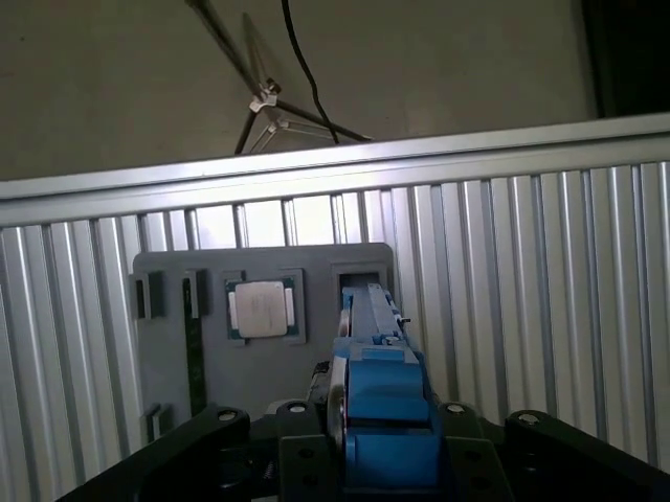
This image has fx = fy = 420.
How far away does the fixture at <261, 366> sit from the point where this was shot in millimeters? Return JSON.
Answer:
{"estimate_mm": 327}
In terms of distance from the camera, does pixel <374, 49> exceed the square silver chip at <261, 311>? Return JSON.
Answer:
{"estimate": true}
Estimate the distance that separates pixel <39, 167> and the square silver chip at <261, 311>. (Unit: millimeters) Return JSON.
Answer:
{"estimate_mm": 1175}
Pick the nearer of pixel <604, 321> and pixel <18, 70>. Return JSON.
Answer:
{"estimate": "pixel <604, 321>"}
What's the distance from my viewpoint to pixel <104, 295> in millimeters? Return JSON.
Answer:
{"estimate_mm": 334}
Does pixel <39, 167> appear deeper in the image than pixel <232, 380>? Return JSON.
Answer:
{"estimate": true}
